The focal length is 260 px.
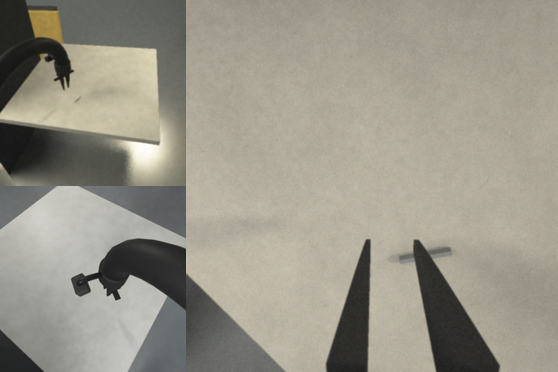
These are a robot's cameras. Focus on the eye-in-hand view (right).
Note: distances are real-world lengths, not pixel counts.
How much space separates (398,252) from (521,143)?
0.427 ft

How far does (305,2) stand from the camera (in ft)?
0.58

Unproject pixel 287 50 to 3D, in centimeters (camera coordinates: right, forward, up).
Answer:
(-5.9, 18.5, 9.4)

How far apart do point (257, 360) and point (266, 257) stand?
1.14 m

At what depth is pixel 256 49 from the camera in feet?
0.61

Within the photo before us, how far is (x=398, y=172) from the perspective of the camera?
0.21m

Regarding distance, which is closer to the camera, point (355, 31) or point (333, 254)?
point (355, 31)

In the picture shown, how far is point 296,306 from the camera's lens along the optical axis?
0.812ft

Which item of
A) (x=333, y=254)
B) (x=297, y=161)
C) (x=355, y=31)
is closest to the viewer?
(x=355, y=31)

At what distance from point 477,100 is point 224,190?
209 mm

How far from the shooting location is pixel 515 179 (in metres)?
0.21

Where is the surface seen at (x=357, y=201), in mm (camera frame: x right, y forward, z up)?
(-12, 216, -13)

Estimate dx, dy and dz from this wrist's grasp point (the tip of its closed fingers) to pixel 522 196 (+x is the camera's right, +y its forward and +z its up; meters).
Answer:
(0.109, 0.059, 0.025)

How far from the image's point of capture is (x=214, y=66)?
0.618ft

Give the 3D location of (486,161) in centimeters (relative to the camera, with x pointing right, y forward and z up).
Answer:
(8.8, 20.4, 1.9)

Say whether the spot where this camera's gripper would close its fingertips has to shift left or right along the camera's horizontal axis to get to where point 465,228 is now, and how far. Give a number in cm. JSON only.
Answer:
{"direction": "right", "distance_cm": 6.6}

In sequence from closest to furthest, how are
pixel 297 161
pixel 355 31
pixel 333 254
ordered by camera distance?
pixel 355 31 < pixel 297 161 < pixel 333 254

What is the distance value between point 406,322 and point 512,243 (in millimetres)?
121

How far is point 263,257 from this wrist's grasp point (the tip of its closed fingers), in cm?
13.7

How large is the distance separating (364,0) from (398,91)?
6.1cm

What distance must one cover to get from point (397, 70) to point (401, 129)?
41 mm

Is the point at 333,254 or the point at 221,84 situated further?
the point at 333,254

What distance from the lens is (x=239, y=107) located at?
0.20m

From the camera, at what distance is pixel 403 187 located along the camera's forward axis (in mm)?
212

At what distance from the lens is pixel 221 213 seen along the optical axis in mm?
221

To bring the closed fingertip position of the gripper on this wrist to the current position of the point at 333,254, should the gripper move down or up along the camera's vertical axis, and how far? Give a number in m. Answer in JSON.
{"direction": "down", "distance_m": 0.025}

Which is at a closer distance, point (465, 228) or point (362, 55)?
point (362, 55)
